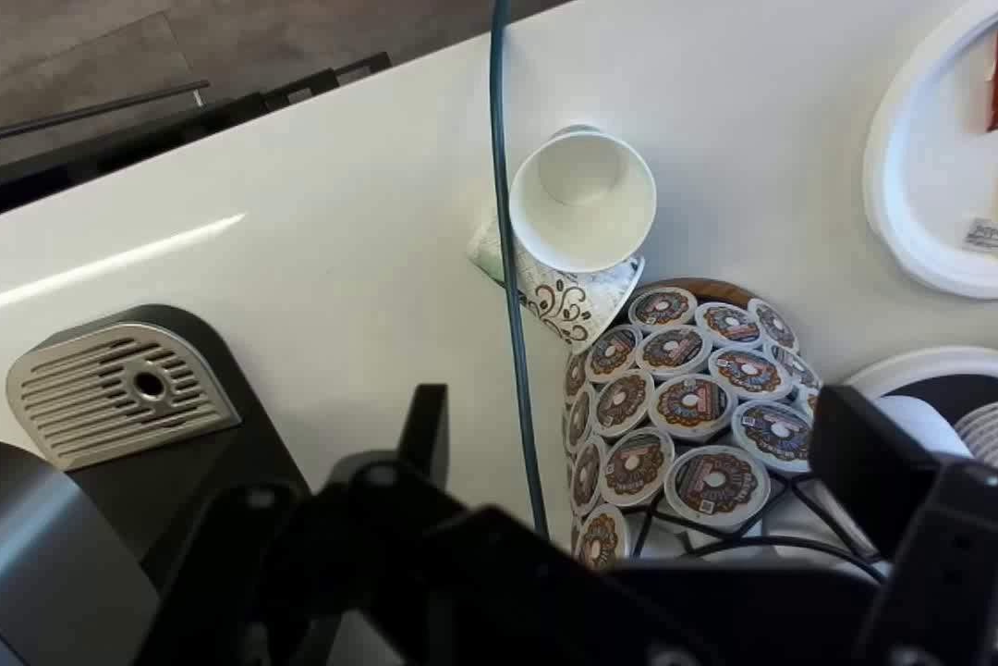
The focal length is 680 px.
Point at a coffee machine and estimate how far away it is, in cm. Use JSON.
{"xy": [35, 536], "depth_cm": 36.5}
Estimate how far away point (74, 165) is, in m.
1.20
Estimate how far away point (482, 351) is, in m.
0.59
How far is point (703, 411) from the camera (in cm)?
38.6
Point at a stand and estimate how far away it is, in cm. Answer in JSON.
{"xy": [700, 290], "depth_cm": 51.9}
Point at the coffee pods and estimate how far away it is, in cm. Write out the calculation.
Pixel: (689, 407)
Edges: (660, 427), (722, 388)
Span in pixels = √((722 − 660)² + (427 − 388)²) = 73 px
Real span ≈ 4.4 cm
Depth = focal length × real span ÷ span in pixels = 680 × 4.4 ÷ 73 = 41.0 cm
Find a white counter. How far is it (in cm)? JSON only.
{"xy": [349, 267], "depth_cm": 56.1}
